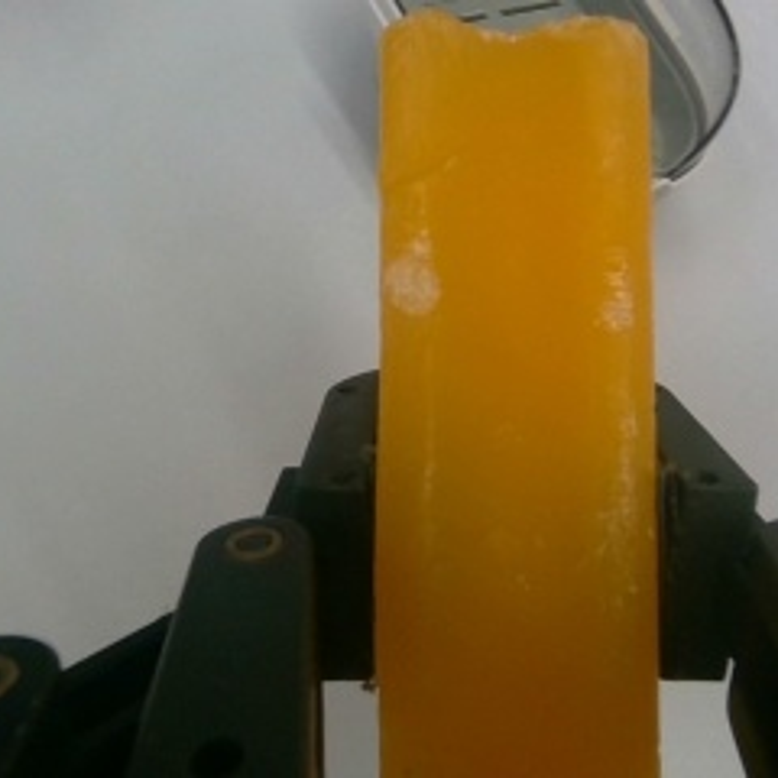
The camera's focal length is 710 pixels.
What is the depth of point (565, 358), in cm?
7.4
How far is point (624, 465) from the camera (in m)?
0.07
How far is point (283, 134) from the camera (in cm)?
24.7
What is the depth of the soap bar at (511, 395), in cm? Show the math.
True size ~ 2.9 cm
Opposite edges: (380, 395), (649, 395)
Size in the image = 649 - 380 = 269 px
Distance from the camera = focal length * true size / size in the image = 710 * 2.9 / 269 = 7.7 cm
